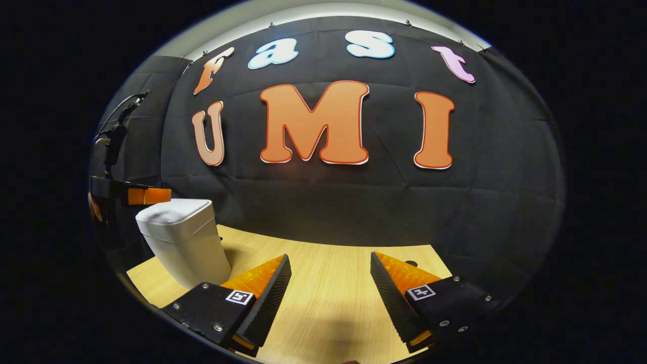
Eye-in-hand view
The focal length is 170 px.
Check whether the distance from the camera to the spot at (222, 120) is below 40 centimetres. no
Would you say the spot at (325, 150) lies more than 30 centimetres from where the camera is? yes
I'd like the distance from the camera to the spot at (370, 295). 33.5 centimetres
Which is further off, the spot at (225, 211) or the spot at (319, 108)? the spot at (225, 211)
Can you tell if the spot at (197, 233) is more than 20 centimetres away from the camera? yes
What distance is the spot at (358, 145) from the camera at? 44.3 centimetres
